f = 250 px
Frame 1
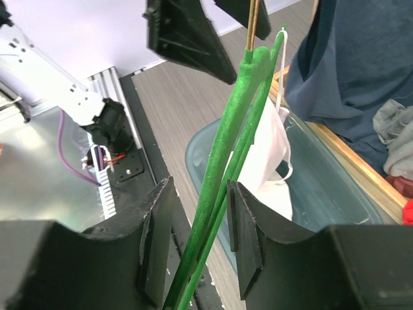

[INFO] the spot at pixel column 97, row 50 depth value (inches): 29
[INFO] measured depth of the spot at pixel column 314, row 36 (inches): 14
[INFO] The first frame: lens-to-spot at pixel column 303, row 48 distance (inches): 15
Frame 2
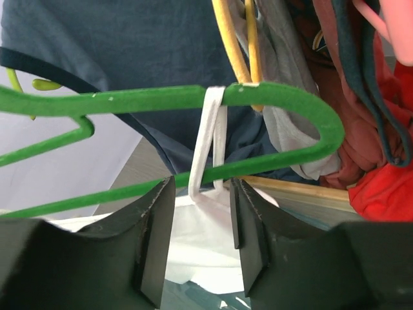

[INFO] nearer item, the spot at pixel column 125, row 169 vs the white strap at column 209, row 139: white strap at column 209, row 139
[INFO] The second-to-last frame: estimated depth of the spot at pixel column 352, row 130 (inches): 19
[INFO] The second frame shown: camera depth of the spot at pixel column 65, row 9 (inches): 10
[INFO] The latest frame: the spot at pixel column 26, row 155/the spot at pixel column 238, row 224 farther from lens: spot at pixel column 26, row 155
